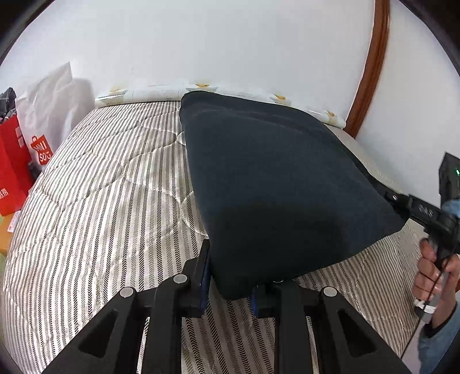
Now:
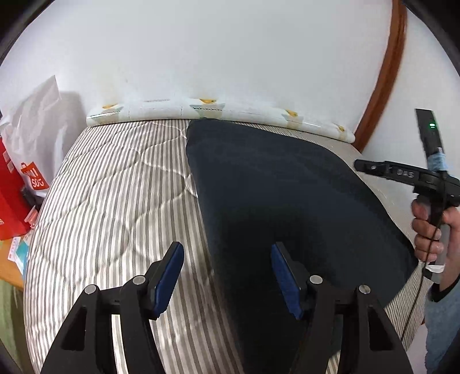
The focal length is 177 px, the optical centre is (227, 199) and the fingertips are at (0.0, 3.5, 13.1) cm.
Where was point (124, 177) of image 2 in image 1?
[125, 135]
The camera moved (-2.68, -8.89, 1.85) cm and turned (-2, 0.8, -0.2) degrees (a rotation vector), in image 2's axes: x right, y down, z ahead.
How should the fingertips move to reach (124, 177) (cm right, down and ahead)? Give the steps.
In image 1: (125, 135)
Lens distortion: too large to triangulate
Estimated depth ~ 23.5 cm
Right of the camera ~ -15.7 cm
Down from the camera ~ -3.3 cm
Offset = (right, down, depth) - fingertips = (-15.7, -3.3, 23.5) - (0.0, 3.5, 13.1) = (-15.7, -6.8, 10.4) cm
Between the fingers? no
